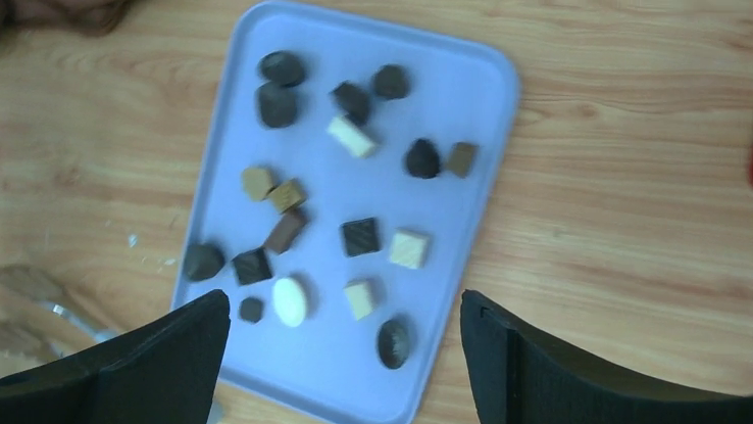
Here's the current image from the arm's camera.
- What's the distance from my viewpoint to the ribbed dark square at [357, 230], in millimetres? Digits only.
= 330
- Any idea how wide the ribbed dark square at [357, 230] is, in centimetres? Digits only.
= 2.5
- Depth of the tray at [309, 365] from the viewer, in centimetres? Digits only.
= 36.5
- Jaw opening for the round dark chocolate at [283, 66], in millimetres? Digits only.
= 34
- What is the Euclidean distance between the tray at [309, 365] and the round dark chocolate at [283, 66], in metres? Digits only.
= 0.235
